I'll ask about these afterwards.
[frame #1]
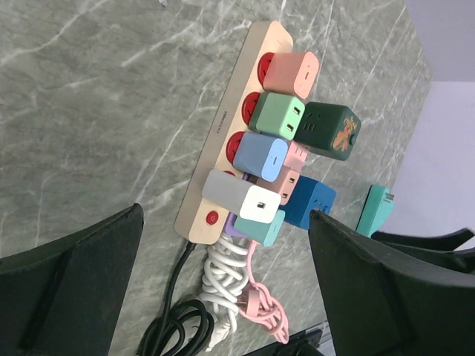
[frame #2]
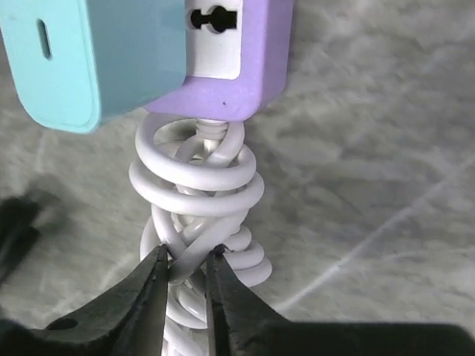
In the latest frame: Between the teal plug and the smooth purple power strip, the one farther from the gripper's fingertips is the teal plug.
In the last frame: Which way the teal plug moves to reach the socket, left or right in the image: right.
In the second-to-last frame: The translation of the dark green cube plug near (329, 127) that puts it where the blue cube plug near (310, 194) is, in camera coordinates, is 23 mm left, 78 mm down and 5 mm back.
